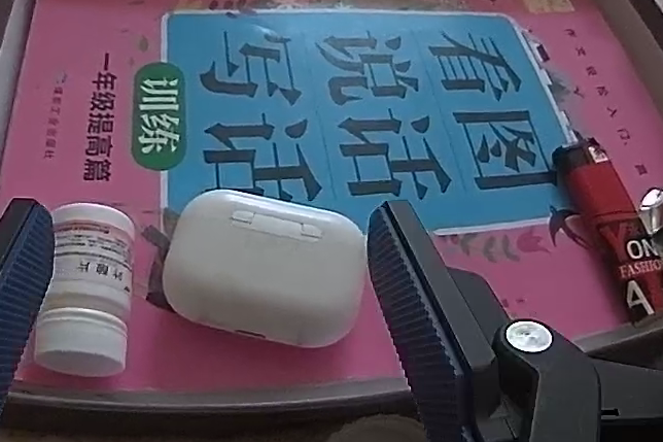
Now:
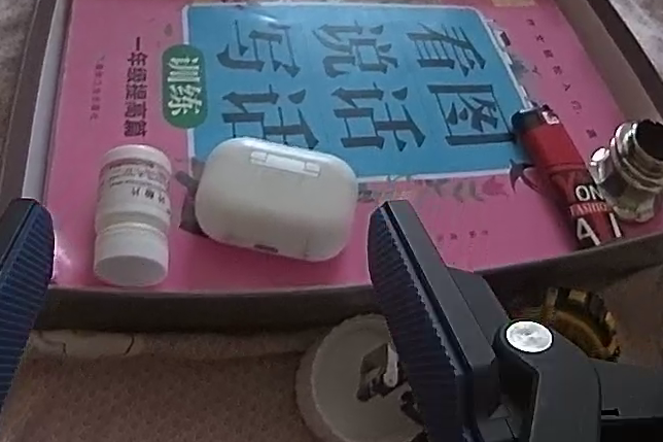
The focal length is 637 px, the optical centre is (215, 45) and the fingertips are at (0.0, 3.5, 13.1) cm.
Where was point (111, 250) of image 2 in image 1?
[55, 342]
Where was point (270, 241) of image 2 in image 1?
[255, 326]
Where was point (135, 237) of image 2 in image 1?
[83, 326]
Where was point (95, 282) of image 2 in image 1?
[38, 373]
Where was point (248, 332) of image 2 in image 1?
[226, 434]
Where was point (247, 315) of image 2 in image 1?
[224, 420]
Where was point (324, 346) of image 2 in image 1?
out of view
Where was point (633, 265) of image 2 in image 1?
out of view
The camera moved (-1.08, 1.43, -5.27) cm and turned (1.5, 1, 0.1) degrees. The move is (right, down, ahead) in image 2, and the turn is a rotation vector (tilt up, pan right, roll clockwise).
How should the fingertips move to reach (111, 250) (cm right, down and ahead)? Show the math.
Match in image 1: (55, 342)
Lens distortion: too large to triangulate
Depth ≈ 20.0 cm
Right of the camera ≈ -3.4 cm
Down from the camera ≈ 6.7 cm
From the fingertips = (right, down, depth) - fingertips = (-3.4, 6.7, 20.0) - (0.0, 3.5, 13.1) = (-3.4, 3.2, 6.9) cm
Would the fingertips close on that exact spot? no
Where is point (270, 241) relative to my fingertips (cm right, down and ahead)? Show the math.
Match in image 1: (255, 326)
Lens distortion: too large to triangulate
Depth ≈ 22.0 cm
Right of the camera ≈ 1.9 cm
Down from the camera ≈ 7.0 cm
From the fingertips = (right, down, depth) - fingertips = (1.9, 7.0, 22.0) - (0.0, 3.5, 13.1) = (1.9, 3.5, 8.9) cm
Would the fingertips close on that exact spot? no
